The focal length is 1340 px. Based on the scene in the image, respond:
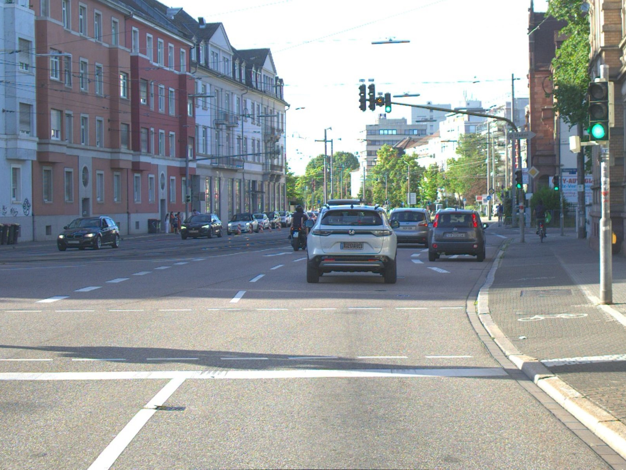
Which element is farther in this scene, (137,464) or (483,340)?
(483,340)

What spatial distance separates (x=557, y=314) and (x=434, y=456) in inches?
396

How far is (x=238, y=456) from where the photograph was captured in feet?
26.9

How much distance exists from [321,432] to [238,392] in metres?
1.99

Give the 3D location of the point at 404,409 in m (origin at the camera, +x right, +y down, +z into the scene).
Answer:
(0.69, 1.30, 10.11)

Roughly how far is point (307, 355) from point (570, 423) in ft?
14.7

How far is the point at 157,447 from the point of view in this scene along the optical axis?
8471 mm

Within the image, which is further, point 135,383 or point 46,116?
point 46,116

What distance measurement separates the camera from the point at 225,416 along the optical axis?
381 inches

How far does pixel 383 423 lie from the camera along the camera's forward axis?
9.43 metres

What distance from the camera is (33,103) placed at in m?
70.4

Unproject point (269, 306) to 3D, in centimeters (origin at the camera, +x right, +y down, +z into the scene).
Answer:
(-64, 105, 1972)

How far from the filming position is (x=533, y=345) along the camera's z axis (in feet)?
48.6

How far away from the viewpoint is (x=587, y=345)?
1438 centimetres

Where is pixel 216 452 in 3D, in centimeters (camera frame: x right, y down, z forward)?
(-60, 135, 839)

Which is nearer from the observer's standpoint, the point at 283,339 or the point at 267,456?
the point at 267,456

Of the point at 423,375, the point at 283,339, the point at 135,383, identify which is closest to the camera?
the point at 135,383

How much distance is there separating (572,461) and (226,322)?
30.3 ft

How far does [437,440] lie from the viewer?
8.83 metres

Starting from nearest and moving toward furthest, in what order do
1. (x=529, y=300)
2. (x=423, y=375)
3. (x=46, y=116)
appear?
(x=423, y=375)
(x=529, y=300)
(x=46, y=116)

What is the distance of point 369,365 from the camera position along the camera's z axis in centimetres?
1270

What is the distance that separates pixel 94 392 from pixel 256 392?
1.31 m

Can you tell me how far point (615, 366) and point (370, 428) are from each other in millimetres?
3673
